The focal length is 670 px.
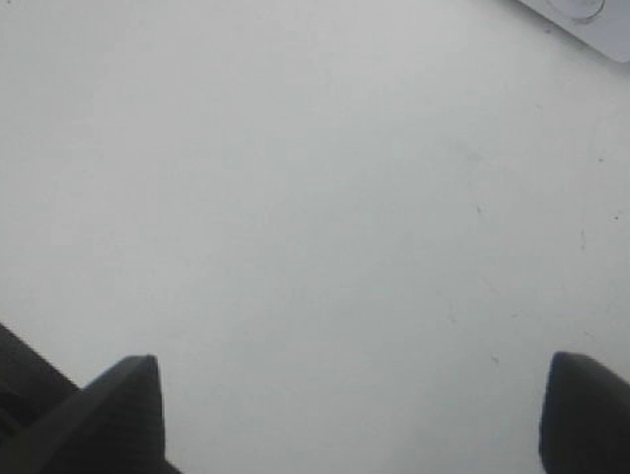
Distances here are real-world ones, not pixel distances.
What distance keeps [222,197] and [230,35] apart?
0.335ft

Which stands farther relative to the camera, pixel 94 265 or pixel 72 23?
pixel 72 23

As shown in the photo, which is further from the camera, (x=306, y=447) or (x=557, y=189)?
(x=557, y=189)

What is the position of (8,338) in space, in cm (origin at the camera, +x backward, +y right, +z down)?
(-36.0, -15.8, 5.2)

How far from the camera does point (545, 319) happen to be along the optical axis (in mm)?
355

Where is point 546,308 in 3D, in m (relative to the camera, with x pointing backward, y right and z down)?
(-0.356, 0.125, 0.039)

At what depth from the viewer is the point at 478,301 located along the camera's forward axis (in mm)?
358

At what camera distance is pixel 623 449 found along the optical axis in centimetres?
9.0

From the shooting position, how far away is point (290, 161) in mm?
382

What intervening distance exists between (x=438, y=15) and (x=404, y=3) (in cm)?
2.2

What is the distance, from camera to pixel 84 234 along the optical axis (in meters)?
0.374

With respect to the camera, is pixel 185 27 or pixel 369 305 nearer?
pixel 369 305

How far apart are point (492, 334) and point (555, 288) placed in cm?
4.4

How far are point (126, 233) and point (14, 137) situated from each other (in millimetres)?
88

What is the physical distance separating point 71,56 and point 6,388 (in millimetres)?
191

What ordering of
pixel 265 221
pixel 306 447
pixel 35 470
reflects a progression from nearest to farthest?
1. pixel 35 470
2. pixel 306 447
3. pixel 265 221

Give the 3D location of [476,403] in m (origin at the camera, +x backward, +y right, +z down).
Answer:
(-0.344, 0.084, 0.086)

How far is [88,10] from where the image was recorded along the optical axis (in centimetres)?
41.2

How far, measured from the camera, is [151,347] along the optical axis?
0.358 meters

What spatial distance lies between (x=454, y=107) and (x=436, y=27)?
0.176 feet

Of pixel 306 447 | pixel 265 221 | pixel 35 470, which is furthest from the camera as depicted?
pixel 265 221

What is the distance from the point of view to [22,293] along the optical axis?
1.202 feet

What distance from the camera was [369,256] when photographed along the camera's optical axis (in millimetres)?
366
